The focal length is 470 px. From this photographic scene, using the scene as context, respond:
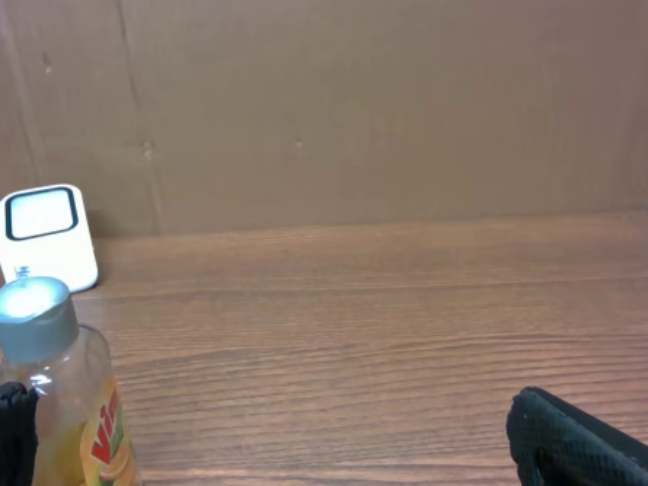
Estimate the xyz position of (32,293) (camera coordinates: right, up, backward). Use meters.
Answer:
(-0.118, -0.021, -0.182)

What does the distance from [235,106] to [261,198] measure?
0.400 ft

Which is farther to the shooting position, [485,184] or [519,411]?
[485,184]

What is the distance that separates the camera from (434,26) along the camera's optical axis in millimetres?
540

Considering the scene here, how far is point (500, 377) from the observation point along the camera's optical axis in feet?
1.22

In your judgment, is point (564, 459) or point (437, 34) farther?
point (437, 34)

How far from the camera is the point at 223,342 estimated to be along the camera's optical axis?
0.41 m

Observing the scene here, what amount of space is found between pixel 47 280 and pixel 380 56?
1.524 feet

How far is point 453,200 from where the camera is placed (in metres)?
0.64

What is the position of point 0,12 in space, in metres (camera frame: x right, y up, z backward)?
(-0.362, 0.259, -0.492)

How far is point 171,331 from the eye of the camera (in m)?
0.43

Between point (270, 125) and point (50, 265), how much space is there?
29.5cm

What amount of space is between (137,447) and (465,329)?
0.929 feet

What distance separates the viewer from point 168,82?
0.54 meters

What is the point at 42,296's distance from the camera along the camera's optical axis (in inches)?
7.16

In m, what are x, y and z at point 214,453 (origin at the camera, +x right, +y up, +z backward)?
(-0.072, -0.139, -0.307)

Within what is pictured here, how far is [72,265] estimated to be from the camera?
47.8 cm

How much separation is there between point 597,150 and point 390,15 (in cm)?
31.7

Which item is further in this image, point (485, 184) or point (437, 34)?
point (485, 184)

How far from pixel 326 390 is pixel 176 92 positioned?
0.39 m

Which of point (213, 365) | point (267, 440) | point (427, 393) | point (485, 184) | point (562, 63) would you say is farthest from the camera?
point (485, 184)

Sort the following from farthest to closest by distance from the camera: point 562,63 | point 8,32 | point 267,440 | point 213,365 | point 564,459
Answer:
point 562,63 → point 8,32 → point 213,365 → point 267,440 → point 564,459

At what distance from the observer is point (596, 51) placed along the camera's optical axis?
22.36 inches
